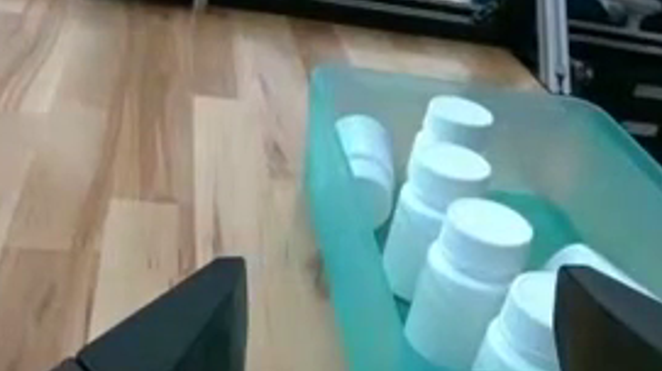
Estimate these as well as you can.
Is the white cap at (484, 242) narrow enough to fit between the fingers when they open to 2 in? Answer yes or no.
yes
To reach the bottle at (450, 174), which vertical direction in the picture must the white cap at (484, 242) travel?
up
